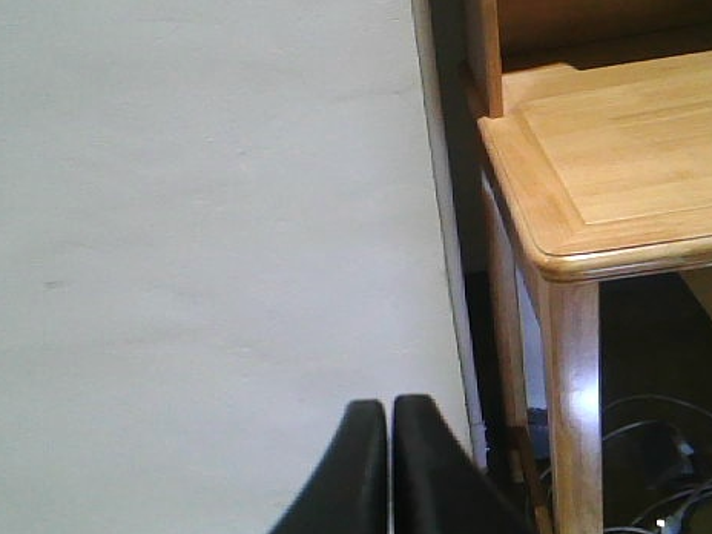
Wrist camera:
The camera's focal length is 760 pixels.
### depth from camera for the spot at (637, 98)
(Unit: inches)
Estimated at 30.0 inches.

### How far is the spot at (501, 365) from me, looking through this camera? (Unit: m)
1.240 metres.

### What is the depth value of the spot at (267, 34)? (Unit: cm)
75.0 centimetres, roughly.

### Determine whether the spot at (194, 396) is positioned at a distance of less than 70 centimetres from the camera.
no

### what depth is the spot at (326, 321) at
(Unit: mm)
923 millimetres.

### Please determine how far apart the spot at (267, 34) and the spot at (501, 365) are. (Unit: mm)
Close to 705 millimetres.

